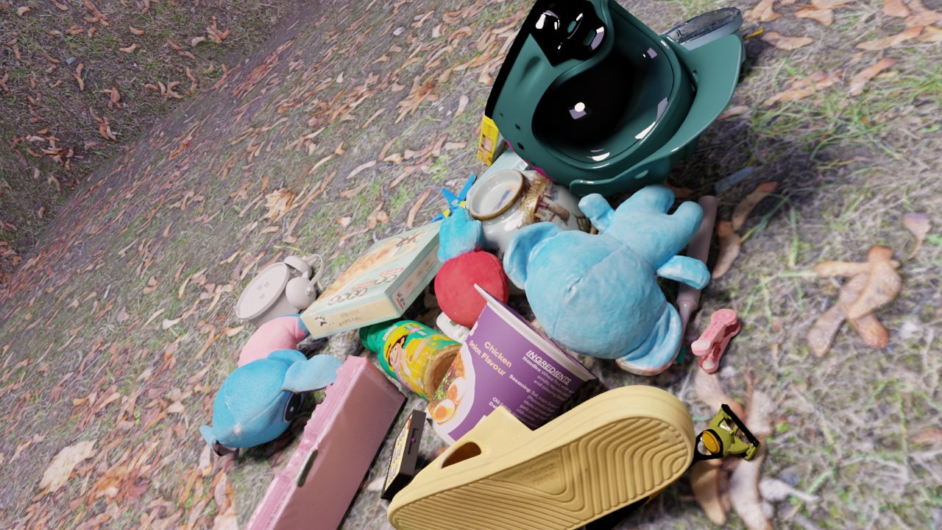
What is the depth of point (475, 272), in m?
0.69
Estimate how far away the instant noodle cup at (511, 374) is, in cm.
61.0
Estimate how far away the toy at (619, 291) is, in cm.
61.2
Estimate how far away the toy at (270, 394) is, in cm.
85.7
